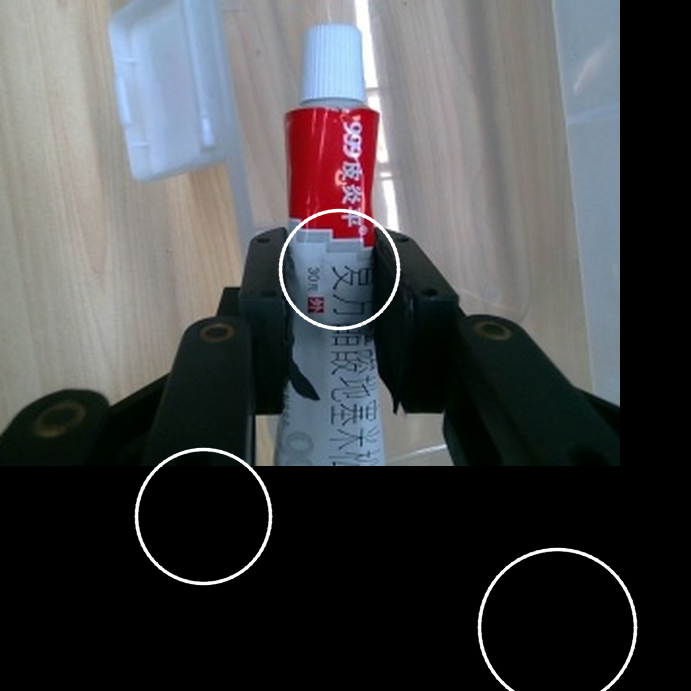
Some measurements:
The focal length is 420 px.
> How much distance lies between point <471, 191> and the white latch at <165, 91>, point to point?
About 18.9cm apart.
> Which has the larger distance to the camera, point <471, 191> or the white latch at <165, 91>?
The more distant is point <471, 191>.
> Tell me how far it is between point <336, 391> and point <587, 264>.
~26.0cm
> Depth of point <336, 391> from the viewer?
The camera is 9.4cm from point <336, 391>.
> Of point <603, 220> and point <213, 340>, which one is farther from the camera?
It would be point <603, 220>.
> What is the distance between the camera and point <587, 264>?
It's roughly 28.3cm from the lens.
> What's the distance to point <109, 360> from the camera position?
Somewhere near 22.5cm.
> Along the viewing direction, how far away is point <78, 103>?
21.8cm.
